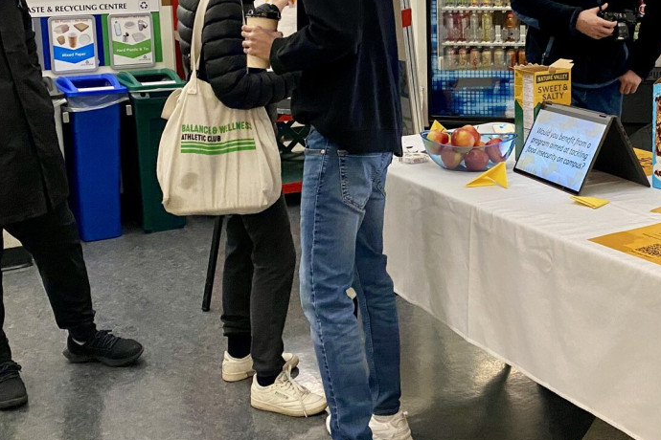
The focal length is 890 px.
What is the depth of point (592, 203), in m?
2.225
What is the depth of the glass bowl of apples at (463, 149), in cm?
255.7
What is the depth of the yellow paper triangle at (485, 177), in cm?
244.7
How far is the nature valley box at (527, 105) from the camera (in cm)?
260.9
